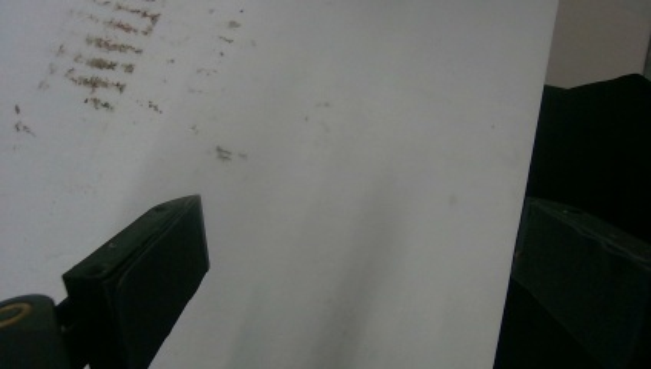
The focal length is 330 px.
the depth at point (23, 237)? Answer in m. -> 0.154 meters
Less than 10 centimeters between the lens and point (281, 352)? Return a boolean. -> false
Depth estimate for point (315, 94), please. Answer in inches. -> 7.3 inches
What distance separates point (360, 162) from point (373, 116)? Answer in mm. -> 28 millimeters
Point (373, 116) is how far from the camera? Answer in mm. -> 187 millimeters
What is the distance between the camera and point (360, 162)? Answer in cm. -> 18.1 centimeters
